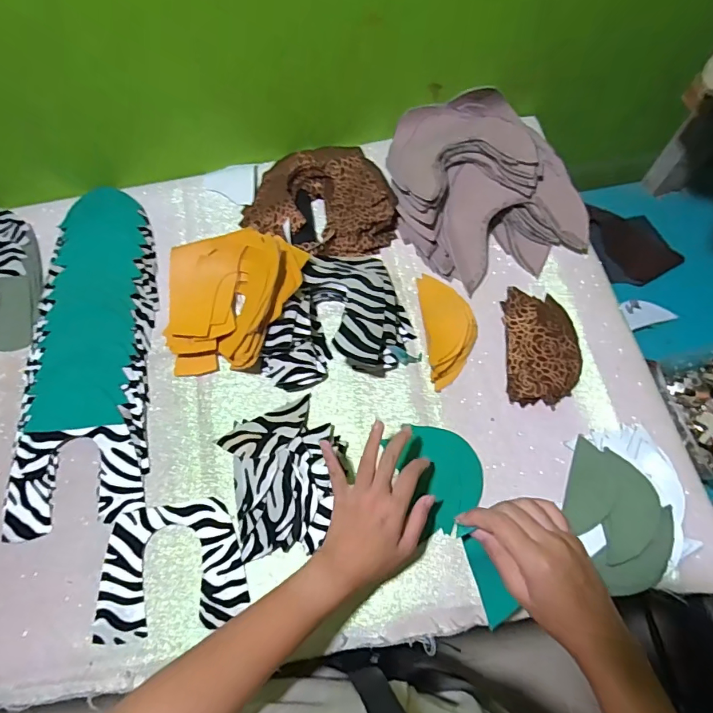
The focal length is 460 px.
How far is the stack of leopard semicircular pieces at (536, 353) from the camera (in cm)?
52.7
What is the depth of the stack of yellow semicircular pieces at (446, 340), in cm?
53.5
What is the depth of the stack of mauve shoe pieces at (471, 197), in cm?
58.4
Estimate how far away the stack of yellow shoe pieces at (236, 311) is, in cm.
55.7
